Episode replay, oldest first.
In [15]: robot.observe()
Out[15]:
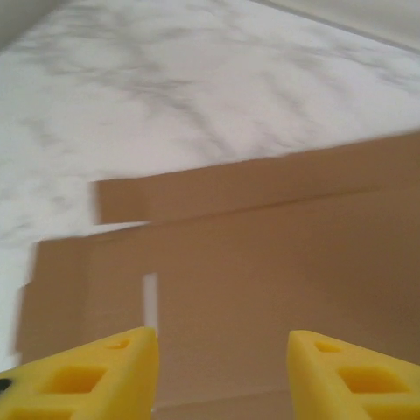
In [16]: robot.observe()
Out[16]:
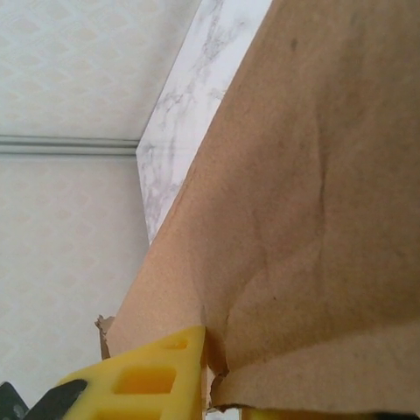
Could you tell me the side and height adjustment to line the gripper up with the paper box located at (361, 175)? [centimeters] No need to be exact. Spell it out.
Two centimetres to the right, six centimetres up.
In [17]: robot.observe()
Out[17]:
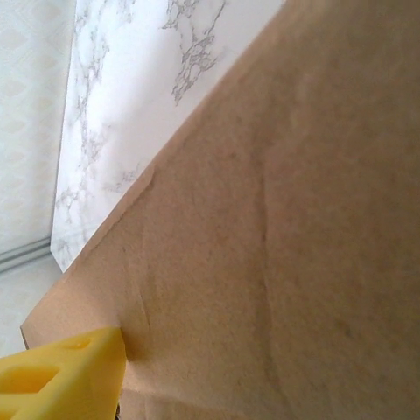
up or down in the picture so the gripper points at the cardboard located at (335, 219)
Up.
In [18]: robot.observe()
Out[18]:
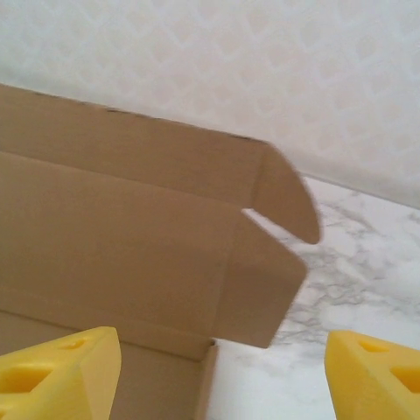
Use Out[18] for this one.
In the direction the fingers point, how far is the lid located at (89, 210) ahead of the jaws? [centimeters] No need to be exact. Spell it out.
Twelve centimetres.
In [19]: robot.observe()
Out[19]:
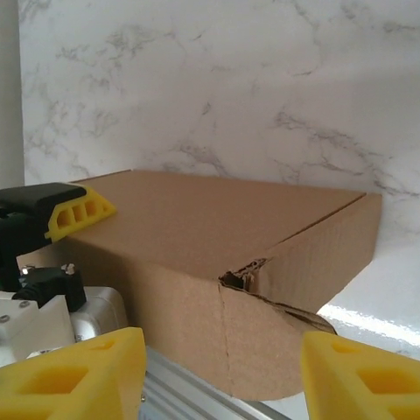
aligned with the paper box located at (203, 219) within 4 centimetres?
Yes.
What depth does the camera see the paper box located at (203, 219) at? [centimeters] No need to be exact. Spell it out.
Twenty centimetres.
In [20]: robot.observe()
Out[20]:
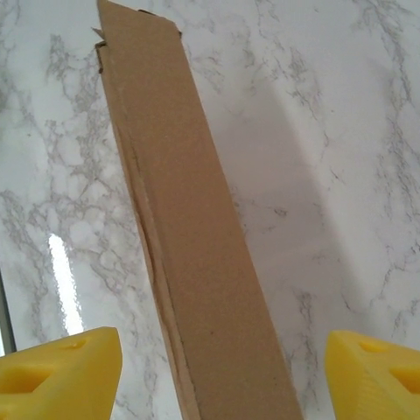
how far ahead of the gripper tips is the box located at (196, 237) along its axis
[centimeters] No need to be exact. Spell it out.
Seven centimetres.
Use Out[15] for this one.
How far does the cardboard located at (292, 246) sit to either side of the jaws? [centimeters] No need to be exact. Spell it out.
Six centimetres to the right.
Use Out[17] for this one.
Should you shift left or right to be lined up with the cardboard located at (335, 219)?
Right.
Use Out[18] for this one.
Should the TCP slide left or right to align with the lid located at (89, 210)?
Left.
